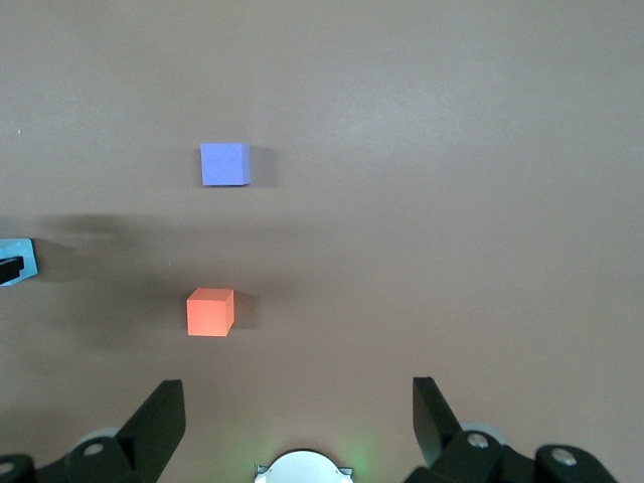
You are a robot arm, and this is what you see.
Roughly how much farther back than the spot at pixel (174,398) is the purple block at pixel (223,164)?
Answer: 0.424 m.
distance from camera to the spot at pixel (585,343)?
Answer: 0.681 m.
Can you tell how far the spot at pixel (330,180) is from the camera?
Answer: 0.628 m.
Locate the orange block and estimate the distance from the camera (m).
Answer: (211,312), 0.611 m
